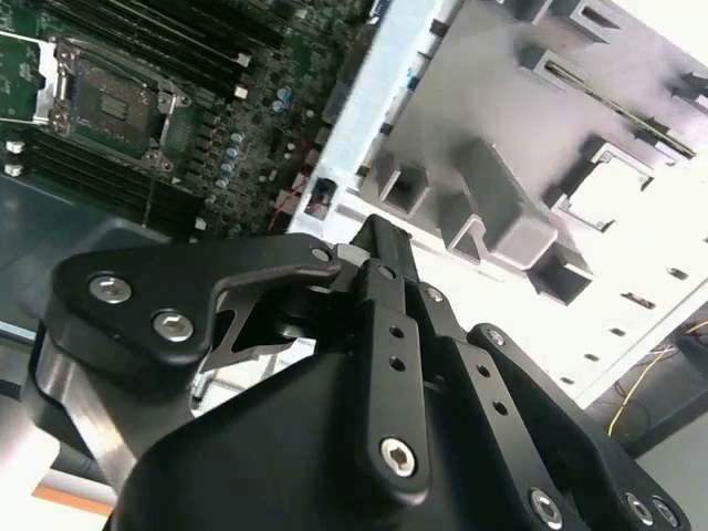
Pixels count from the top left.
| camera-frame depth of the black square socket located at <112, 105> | 33 cm |
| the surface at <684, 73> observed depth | 31 cm |
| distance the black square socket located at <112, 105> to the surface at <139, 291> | 32 cm |
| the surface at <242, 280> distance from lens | 9 cm |
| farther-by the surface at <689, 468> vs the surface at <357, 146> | 142 cm |
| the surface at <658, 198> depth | 37 cm |
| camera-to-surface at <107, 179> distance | 36 cm |
